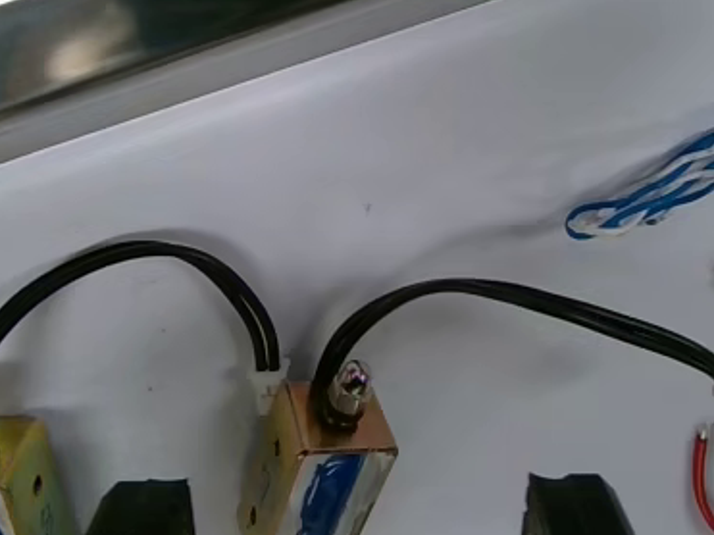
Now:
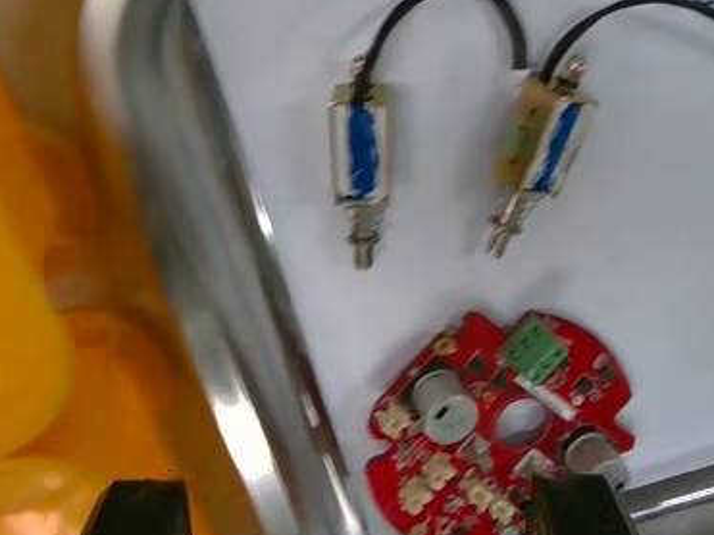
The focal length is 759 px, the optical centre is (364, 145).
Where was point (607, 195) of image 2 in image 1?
[460, 516]
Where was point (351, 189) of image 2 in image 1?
out of view
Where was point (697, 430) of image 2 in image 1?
out of view
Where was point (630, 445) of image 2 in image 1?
out of view
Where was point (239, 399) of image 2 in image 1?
out of view
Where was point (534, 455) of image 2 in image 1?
out of view
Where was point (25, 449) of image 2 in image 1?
out of view
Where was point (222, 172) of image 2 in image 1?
out of view
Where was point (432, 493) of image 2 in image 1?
out of view
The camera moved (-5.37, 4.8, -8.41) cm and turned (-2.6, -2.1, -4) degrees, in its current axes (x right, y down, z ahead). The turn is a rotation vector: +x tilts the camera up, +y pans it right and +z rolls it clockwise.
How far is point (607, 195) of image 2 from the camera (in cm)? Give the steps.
Match in image 1: (460, 516)
Lens distortion: small
Corrected for the turn = (460, 516) rotated by (2.6, 2.1, 4) degrees = (462, 482)
Shift in y = 482 - 195 = 287 px
Pixels from centre = 482 - 145 = 337 px
Depth = (focal length * move down - pixels from centre * move ahead) / shift = (759 * 4.8 - 337 * (-8.41)) / 287 = (3643.2 - (-2834.17)) / 287 = 6477.37 / 287 = 22.6 cm
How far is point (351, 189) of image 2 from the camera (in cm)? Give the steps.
Match in image 1: out of view, so can't triangulate
Depth: about 19.8 cm
